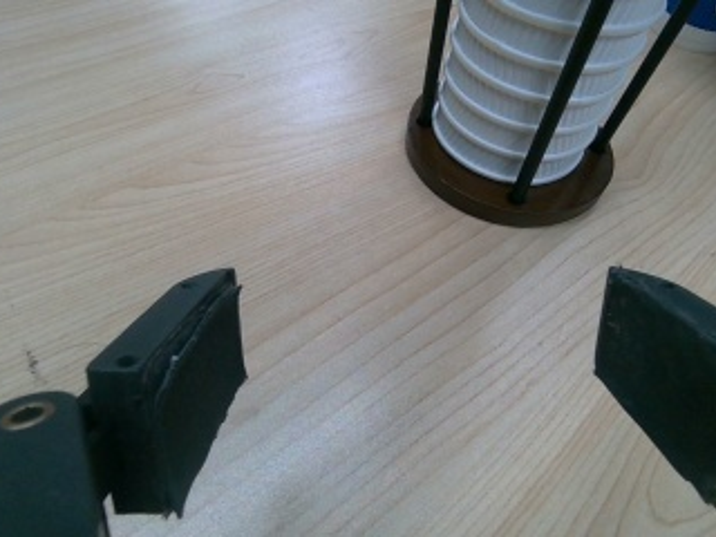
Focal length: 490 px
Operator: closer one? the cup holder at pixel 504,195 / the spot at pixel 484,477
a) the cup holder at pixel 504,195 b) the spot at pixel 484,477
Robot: b
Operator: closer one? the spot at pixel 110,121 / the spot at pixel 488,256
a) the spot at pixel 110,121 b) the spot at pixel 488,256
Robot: b
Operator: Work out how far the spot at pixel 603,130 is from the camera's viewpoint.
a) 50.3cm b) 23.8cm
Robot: b
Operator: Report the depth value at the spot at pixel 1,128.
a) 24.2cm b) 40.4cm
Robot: a
